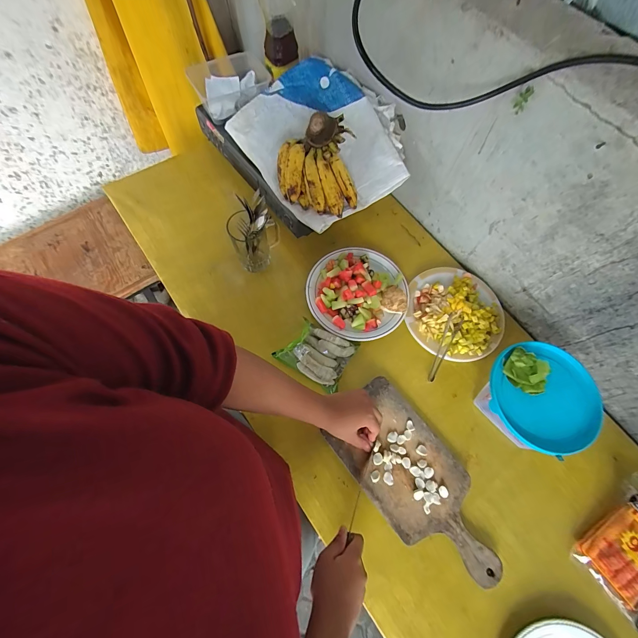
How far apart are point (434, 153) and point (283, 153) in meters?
0.31

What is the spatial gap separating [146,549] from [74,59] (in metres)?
1.18

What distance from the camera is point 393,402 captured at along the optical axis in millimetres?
602

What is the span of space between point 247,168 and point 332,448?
0.65 meters

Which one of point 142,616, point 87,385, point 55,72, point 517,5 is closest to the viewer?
point 142,616

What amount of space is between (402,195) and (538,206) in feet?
1.06

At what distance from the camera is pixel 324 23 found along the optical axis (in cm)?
68.9

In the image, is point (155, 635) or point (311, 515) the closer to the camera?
point (155, 635)

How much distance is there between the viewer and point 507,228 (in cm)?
59.9

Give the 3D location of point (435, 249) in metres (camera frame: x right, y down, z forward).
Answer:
(0.288, -0.170, 0.760)

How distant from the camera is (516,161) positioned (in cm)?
51.7

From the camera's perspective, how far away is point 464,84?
0.52m

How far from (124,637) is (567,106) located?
67.0cm

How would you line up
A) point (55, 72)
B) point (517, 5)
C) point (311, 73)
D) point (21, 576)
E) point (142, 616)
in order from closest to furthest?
point (21, 576), point (142, 616), point (517, 5), point (311, 73), point (55, 72)

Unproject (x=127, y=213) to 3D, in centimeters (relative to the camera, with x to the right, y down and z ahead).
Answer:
(-45.6, -25.2, 73.0)

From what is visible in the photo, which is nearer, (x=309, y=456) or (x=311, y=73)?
(x=309, y=456)

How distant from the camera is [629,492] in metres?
0.55

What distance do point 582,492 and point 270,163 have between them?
901 mm

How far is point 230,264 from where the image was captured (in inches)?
27.66

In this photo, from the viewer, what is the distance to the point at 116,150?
1056 mm

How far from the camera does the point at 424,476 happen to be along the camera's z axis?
1.809 ft

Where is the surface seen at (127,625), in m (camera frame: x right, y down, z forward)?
(-0.088, 0.141, 0.140)

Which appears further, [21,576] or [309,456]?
[309,456]
